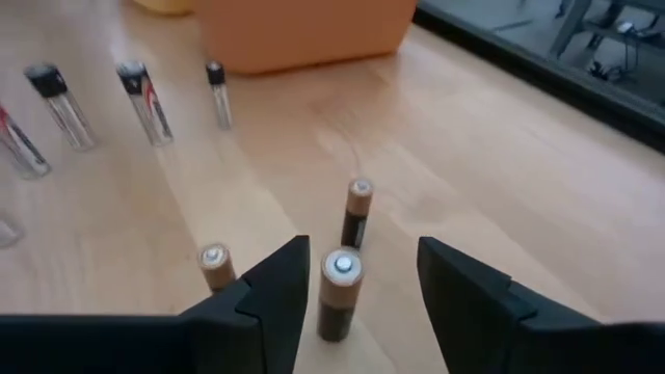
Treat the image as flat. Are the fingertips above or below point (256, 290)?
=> above
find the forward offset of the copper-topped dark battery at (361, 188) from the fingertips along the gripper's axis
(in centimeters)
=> approx. 3.3 cm
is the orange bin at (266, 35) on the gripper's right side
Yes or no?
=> no
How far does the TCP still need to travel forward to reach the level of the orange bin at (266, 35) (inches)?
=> approx. 7.0 in
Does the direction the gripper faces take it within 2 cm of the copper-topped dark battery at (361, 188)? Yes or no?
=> yes
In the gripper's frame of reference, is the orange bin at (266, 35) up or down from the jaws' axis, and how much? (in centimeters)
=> 7.4 cm up
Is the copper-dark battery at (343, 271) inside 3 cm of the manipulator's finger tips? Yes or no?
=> yes
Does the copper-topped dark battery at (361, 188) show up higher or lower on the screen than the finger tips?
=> higher
